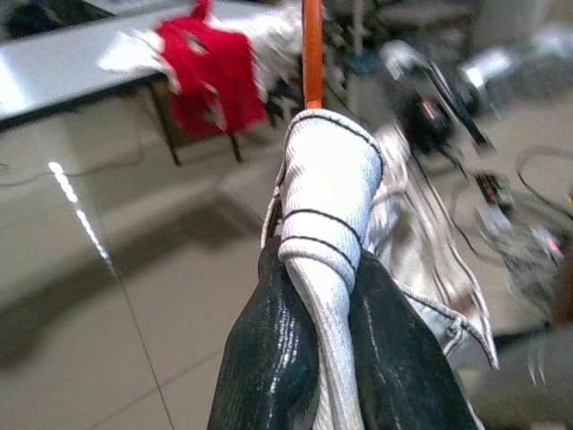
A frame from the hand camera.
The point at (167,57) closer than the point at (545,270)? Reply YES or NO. YES.
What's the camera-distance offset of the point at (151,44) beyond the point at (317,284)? Approximately 0.776 metres.
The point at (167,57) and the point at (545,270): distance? Approximately 1.186 metres.
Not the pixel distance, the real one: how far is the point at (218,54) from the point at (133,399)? Approximately 0.850 metres.
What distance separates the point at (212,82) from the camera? Approximately 0.816 metres.
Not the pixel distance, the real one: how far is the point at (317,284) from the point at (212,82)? Approximately 0.834 metres.
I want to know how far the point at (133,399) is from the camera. Approximately 0.890 metres.
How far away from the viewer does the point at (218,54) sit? Approximately 0.809 metres.
